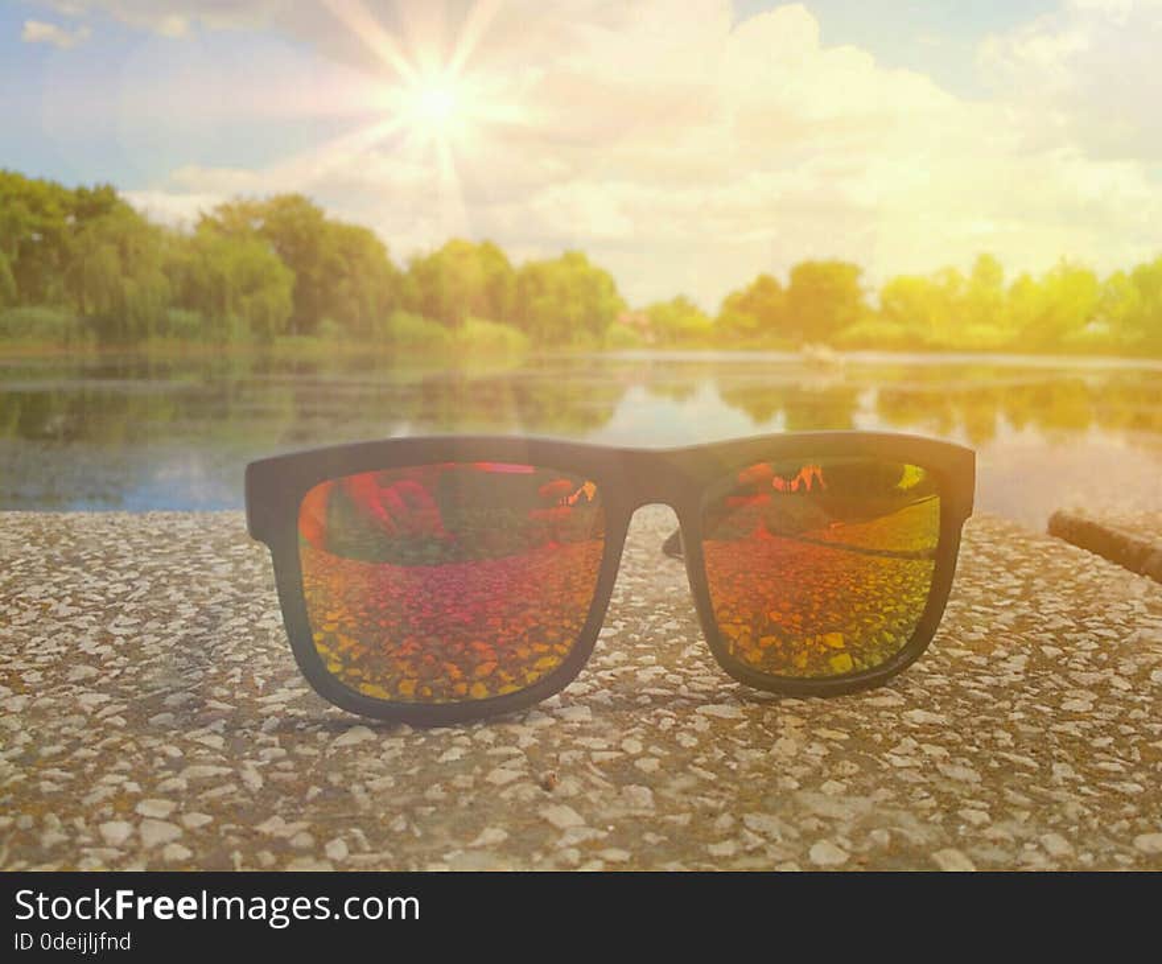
Input: Are the camera and the sunglasses less than 400 millimeters apart?
A. Yes
B. No
Output: A
Input: how far is the mirrored orange lens seen at column 449, row 576 from pixel column 454, row 715 in real life
A. 26 millimeters
B. 47 millimeters
Output: A
Input: Less than 140 millimeters between the lens and the mirrored orange lens seen at column 449, row 576?
A. No
B. Yes
Output: A
Input: Camera-to-black sunglasses frame range?
A. 442 millimeters
B. 278 millimeters
Output: B
Input: What distance is the sunglasses nose bridge from the camera at?
A. 157 millimeters
B. 493 millimeters
C. 89 millimeters
D. 279 millimeters
Output: D
Input: the depth at pixel column 334, row 456?
A. 262 millimeters
B. 120 millimeters
C. 55 millimeters
D. 25 millimeters
Output: A
Input: Pixel column 359, row 610 is how far from the camera?
A. 574 millimeters
B. 272 millimeters
Output: B
Input: Compute the depth of pixel column 454, row 715 in camera coordinates.
A. 1093 millimeters
B. 269 millimeters
C. 133 millimeters
D. 542 millimeters
Output: B
